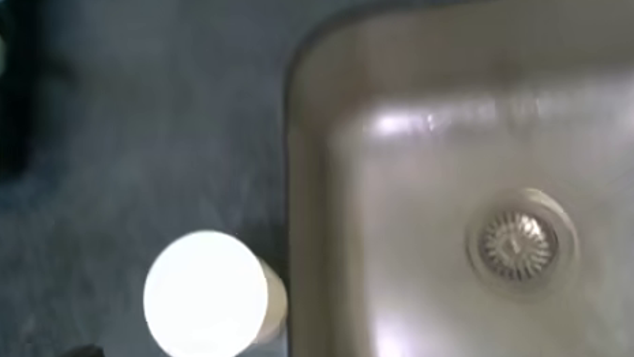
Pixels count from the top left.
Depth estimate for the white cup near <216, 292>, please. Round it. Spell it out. twenty-five centimetres
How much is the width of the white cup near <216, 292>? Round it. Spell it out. seven centimetres
